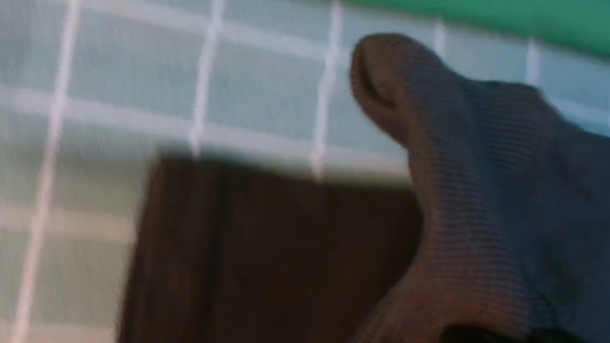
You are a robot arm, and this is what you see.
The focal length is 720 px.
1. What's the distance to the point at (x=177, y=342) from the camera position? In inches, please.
approximately 9.3 inches
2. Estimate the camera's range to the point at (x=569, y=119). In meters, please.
approximately 0.325 meters
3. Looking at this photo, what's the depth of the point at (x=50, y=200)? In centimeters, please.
approximately 22.3 centimeters
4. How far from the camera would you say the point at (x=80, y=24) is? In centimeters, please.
approximately 23.3 centimeters
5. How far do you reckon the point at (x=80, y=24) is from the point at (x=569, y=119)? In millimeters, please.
approximately 210 millimeters
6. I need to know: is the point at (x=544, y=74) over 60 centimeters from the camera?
no
